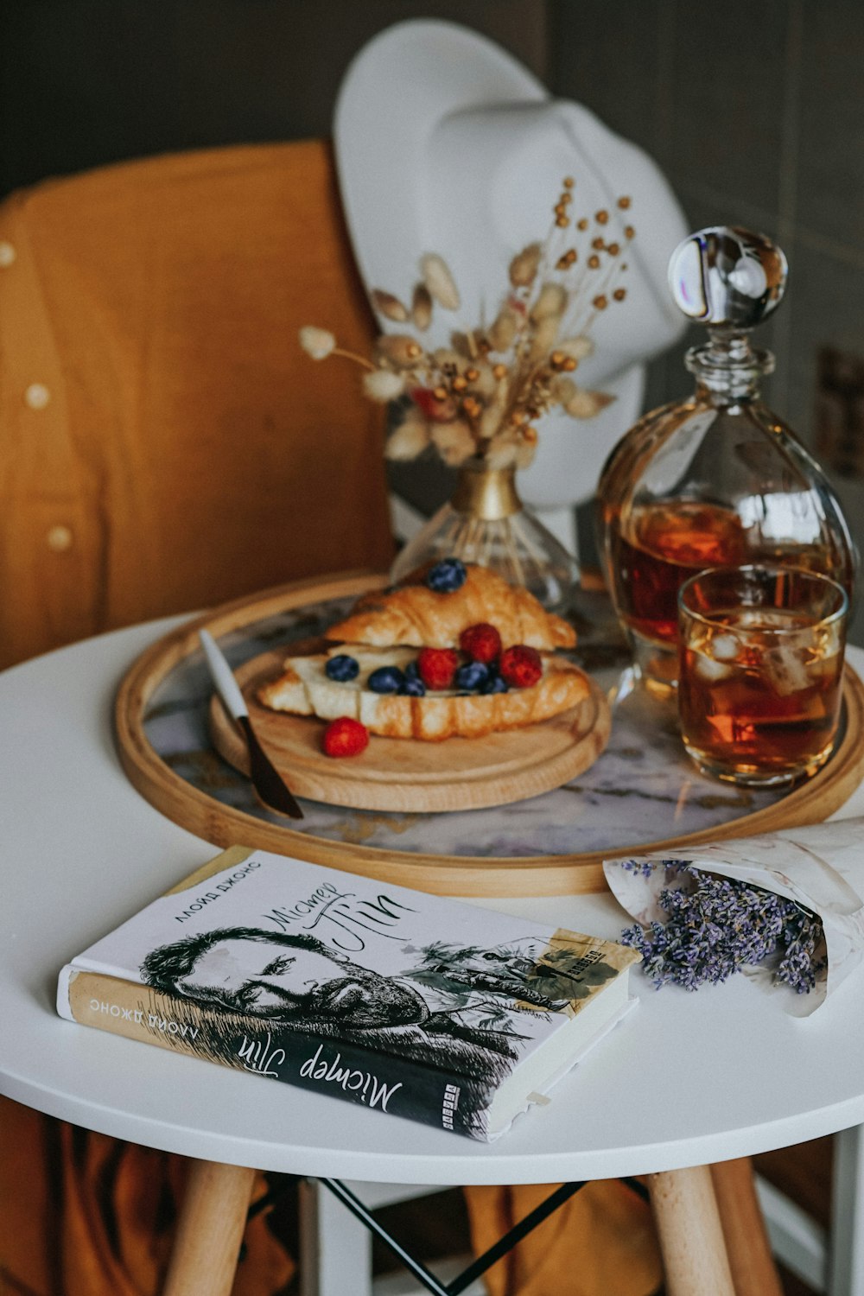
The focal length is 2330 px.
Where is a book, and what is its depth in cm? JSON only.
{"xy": [352, 987], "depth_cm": 83.4}
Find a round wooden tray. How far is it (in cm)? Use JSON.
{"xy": [416, 761], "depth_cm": 99.1}
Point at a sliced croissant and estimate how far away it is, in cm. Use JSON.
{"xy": [427, 709], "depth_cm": 100.1}
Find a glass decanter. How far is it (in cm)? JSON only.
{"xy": [714, 460], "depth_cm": 105.8}
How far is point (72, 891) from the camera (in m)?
0.93
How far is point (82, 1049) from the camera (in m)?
0.84
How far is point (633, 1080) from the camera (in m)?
0.82
